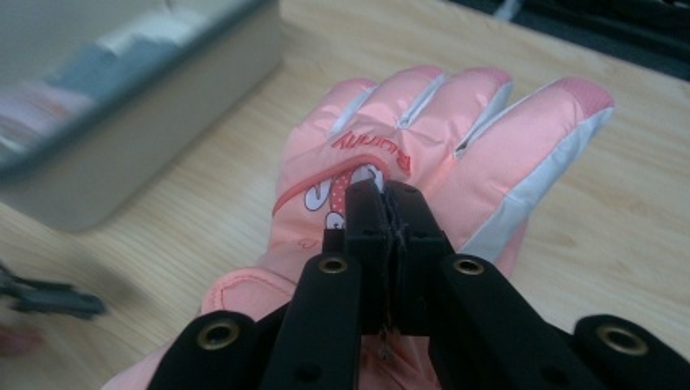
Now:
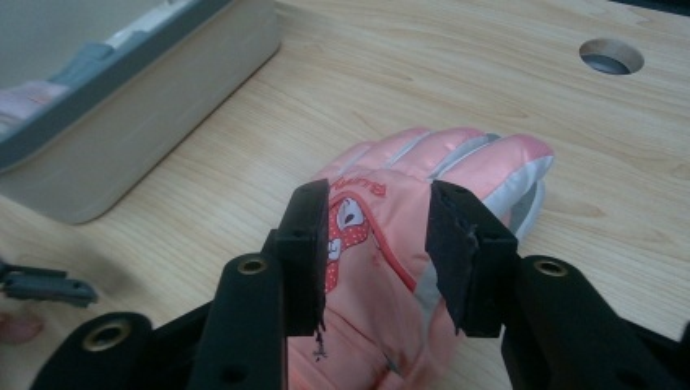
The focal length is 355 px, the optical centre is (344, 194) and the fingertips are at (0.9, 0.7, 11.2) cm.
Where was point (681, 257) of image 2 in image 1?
[638, 285]
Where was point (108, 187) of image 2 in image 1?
[111, 198]
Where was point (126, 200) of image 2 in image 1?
[127, 210]
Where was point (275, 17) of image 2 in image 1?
[280, 33]
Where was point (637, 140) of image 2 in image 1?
[603, 178]
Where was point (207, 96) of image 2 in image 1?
[212, 110]
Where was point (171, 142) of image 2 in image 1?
[173, 152]
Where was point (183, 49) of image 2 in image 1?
[197, 65]
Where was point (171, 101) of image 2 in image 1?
[180, 114]
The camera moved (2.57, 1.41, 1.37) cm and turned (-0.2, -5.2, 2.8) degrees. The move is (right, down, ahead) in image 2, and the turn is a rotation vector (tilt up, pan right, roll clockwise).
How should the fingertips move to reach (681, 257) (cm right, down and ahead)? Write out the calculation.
In image 1: (638, 285)
Lens distortion: small, but the parallax is too slight for a reliable depth
Depth by eye ≈ 21.0 cm
Right of the camera ≈ 20.1 cm
Down from the camera ≈ 3.8 cm
Offset = (right, down, depth) - fingertips = (20.1, 3.8, 21.0) - (0.9, 0.7, 11.2) = (19.2, 3.1, 9.8) cm
Between the fingers? no
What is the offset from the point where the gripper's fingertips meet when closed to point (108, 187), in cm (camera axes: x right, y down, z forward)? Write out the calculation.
In image 1: (111, 198)
Lens distortion: small
Without the rotation = (111, 198) rotated by (0.2, 5.2, -2.8) degrees = (155, 207)
Parallax in x = 155 - 108 = 47 px
Pixels from centre = 155 - 344 = -189 px
Depth = (focal length × move right - pixels from centre × move ahead) / parallax = (355 × 2.57 - (-189) × 1.37) / 47 = (912.35 - (-258.93)) / 47 = 1171.28 / 47 = 24.9 cm
Right of the camera = (x - centre x) × depth / focal length = (108 - 344) × 24.9 / 355 = -16.6 cm
Down from the camera = (y - centre y) × depth / focal length = (187 - 194) × 24.9 / 355 = -0.5 cm
Offset = (right, down, depth) - fingertips = (-16.6, -0.5, 24.9) - (0.9, 0.7, 11.2) = (-17.5, -1.2, 13.7) cm
Between the fingers? no
